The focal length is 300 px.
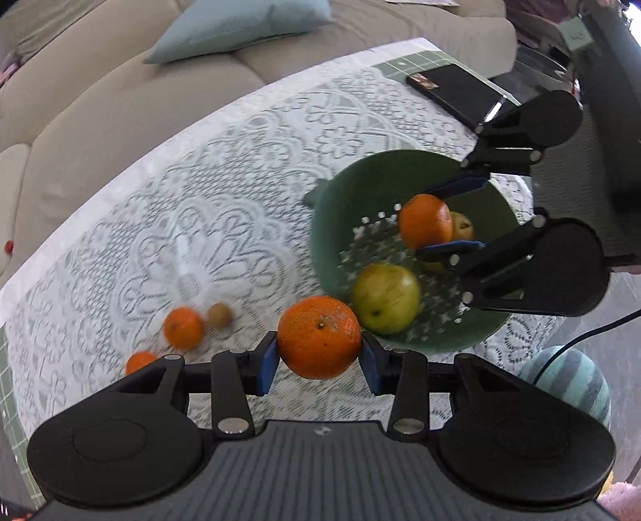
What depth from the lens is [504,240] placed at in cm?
13.6

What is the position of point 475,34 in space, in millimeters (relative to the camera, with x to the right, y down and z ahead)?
(493, -750, 645)

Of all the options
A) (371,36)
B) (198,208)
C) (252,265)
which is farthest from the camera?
(371,36)

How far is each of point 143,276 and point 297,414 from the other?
256mm

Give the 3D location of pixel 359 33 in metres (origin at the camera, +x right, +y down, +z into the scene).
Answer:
(0.090, -0.558, 0.550)

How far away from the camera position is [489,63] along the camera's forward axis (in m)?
0.76

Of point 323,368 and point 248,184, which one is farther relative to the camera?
point 248,184

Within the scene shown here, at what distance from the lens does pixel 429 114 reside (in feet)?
1.35

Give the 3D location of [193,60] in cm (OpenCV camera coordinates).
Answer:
(-31.1, -50.2, 54.6)

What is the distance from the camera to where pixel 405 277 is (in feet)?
0.81

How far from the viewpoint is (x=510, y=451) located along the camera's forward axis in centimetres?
4.4

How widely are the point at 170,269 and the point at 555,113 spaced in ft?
1.31

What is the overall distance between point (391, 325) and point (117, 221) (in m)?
0.42

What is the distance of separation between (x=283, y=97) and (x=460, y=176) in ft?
1.27

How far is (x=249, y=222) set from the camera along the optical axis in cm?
35.4

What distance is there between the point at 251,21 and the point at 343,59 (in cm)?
23.6

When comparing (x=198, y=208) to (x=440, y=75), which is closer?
(x=198, y=208)

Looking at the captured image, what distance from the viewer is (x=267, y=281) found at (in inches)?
12.71

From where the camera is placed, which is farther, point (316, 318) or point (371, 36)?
point (371, 36)

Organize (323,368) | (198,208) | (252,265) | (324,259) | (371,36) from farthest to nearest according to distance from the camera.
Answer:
(371,36)
(198,208)
(252,265)
(324,259)
(323,368)

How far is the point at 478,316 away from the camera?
255 mm

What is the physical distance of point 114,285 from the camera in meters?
0.34

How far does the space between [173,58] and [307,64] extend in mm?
339
